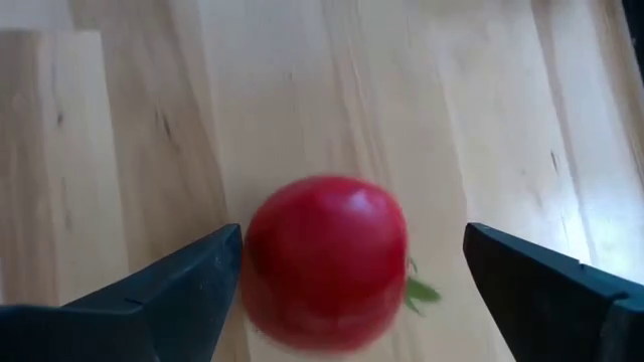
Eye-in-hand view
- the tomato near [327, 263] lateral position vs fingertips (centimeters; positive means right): -1
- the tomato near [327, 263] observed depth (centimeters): 11
